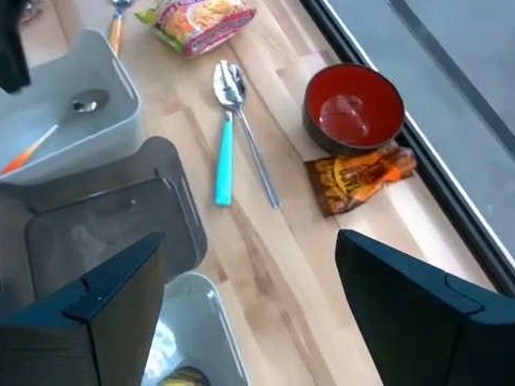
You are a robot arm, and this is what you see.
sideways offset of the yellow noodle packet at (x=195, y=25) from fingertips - left: 0.048 meters
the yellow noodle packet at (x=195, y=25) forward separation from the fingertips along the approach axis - 0.388 meters
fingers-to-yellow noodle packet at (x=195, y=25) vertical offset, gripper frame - up: 0.096 meters
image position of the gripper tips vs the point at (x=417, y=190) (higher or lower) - lower
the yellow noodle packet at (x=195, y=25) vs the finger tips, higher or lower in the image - higher
